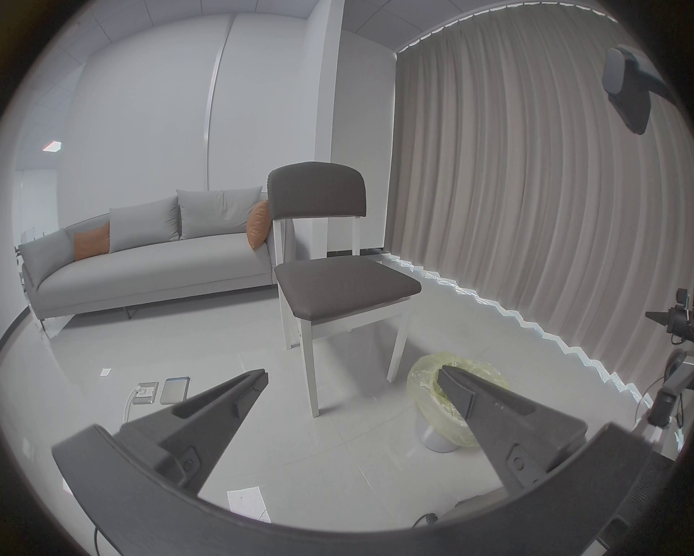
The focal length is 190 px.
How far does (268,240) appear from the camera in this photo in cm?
111.3

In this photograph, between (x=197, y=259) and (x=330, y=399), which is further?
(x=197, y=259)

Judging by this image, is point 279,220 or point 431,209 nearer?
point 279,220

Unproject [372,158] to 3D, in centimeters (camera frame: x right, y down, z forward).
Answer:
(29.8, -143.8, 199.6)

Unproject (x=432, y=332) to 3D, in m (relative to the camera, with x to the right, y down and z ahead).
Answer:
(0.491, 0.310, 1.006)

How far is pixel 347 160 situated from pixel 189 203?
63.83 inches

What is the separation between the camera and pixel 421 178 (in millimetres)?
1779

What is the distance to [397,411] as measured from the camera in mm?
573

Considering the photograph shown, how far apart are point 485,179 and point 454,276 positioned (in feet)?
2.99

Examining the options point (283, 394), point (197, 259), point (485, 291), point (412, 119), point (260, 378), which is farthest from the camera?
point (412, 119)

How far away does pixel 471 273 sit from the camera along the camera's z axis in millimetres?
1470

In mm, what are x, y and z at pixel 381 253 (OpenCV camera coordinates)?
(453, -343, 2519)

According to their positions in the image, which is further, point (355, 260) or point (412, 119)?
point (412, 119)

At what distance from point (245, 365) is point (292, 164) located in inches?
33.11

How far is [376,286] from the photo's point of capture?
1.652 ft

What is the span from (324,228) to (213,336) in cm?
96.9

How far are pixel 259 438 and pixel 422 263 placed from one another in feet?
6.52

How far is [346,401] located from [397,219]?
205.5 cm

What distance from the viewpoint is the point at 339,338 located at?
95.1 cm

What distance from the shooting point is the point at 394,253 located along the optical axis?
2.34 meters

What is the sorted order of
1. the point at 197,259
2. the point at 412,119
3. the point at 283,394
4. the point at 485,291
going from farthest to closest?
the point at 412,119, the point at 485,291, the point at 197,259, the point at 283,394

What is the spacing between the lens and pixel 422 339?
37.39 inches

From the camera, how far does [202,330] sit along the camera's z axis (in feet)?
2.88
